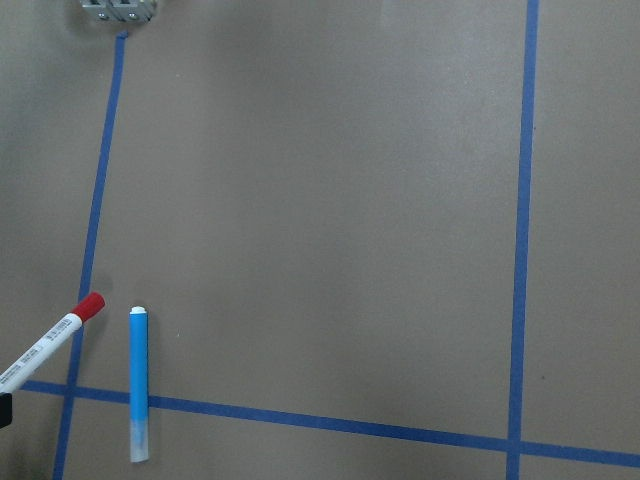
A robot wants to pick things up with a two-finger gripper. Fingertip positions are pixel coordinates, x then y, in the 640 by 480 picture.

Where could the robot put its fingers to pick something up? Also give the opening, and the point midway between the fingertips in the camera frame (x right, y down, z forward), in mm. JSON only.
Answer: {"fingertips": [[125, 382], [160, 381]], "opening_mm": 34, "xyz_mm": [-161, 130, 417]}

